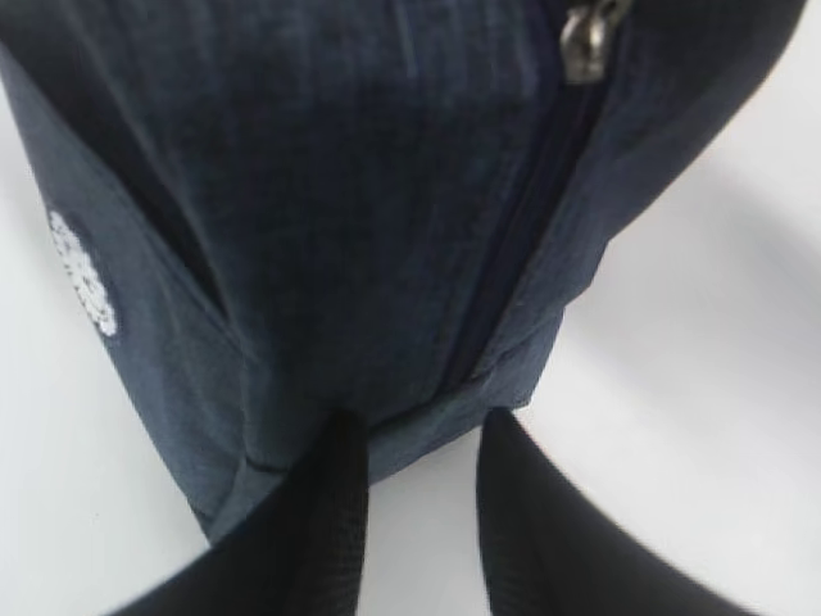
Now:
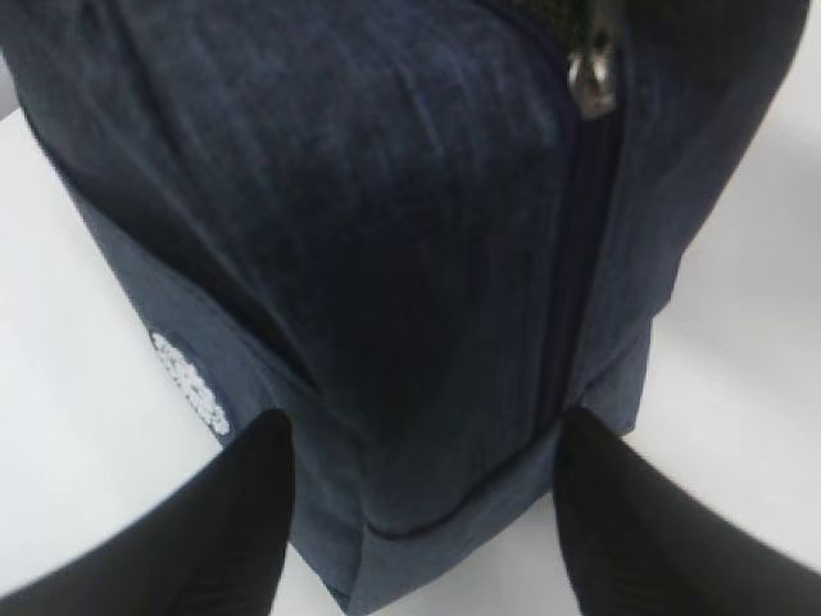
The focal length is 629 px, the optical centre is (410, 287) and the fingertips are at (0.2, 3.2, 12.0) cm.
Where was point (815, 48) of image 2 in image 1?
[793, 71]
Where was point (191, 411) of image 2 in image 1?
[77, 306]
